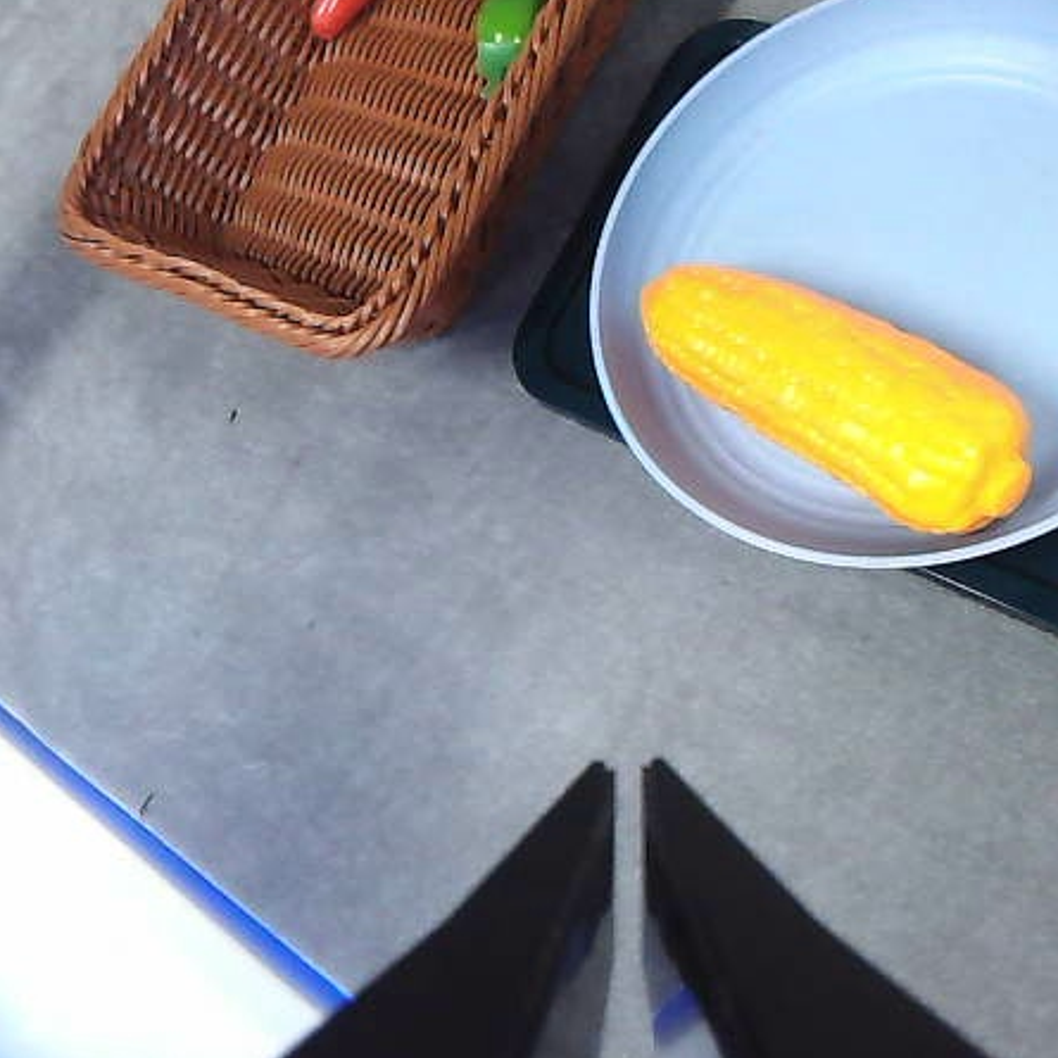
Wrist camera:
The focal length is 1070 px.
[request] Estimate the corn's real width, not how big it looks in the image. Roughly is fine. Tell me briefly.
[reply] Probably around 4cm.
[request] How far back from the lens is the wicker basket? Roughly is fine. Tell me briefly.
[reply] 47cm from the camera.
